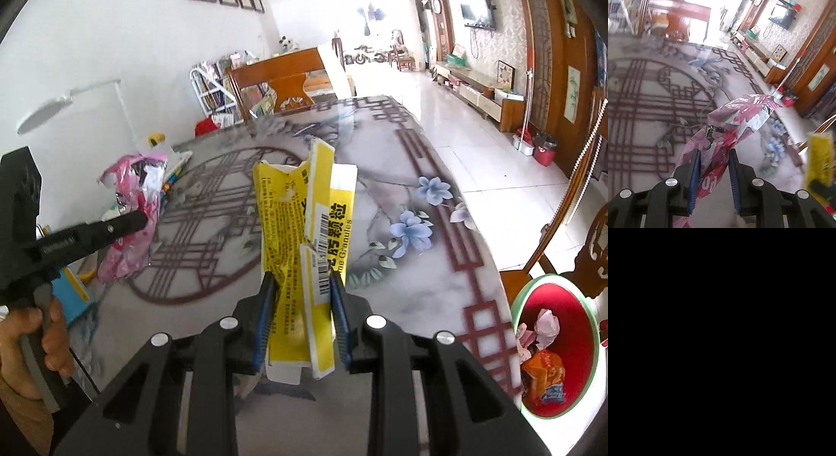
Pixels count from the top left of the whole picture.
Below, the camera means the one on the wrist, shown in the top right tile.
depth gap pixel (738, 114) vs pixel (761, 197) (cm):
4.8
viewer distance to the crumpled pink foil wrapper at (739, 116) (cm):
11.4
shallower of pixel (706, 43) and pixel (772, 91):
pixel (706, 43)
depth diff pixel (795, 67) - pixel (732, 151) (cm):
222.8
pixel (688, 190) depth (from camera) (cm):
7.1
